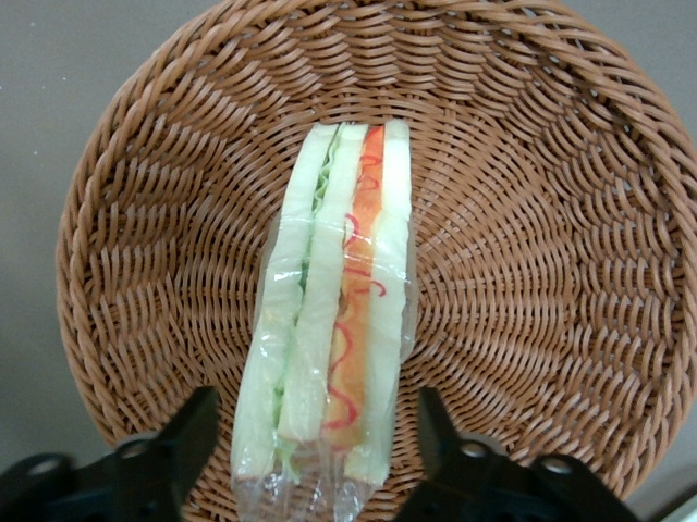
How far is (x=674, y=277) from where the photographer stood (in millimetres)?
180

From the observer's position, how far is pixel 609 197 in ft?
0.63

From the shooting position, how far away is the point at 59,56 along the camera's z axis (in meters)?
0.22

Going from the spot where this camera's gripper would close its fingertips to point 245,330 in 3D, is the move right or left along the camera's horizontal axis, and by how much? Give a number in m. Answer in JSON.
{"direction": "left", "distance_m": 0.047}

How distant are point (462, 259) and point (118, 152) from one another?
17.0 centimetres

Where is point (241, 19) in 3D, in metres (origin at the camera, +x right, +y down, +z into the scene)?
(-0.043, -0.096, 0.162)

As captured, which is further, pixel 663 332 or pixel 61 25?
pixel 61 25

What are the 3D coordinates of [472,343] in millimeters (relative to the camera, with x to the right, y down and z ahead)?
(67, 42, 233)

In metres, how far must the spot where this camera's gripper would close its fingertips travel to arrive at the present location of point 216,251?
0.11

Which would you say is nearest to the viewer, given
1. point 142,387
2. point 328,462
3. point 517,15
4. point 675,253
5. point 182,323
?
point 328,462

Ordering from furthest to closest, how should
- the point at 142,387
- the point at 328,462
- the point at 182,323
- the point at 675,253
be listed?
the point at 182,323, the point at 142,387, the point at 675,253, the point at 328,462

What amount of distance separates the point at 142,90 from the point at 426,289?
0.530 feet

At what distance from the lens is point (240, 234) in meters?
0.22

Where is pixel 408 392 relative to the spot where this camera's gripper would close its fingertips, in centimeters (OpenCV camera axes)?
(4.5, 1.9, 7.6)

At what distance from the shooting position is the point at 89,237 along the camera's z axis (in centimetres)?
19.0

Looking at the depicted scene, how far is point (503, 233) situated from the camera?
21.8cm

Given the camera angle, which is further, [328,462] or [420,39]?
[420,39]

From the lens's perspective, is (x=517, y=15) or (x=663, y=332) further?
(x=663, y=332)

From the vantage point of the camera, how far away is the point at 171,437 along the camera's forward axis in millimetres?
118

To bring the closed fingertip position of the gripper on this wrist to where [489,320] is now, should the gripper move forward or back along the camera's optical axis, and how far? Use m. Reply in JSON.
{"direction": "forward", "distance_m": 0.063}

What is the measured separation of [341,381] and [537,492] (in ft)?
0.19

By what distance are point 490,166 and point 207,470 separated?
8.70 inches

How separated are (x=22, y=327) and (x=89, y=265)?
10.4cm

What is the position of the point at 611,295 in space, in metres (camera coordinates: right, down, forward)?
(0.129, 0.014, 0.209)

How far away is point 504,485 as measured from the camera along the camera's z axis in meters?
0.10

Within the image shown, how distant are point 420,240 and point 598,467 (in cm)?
14.0

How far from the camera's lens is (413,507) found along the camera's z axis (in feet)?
0.27
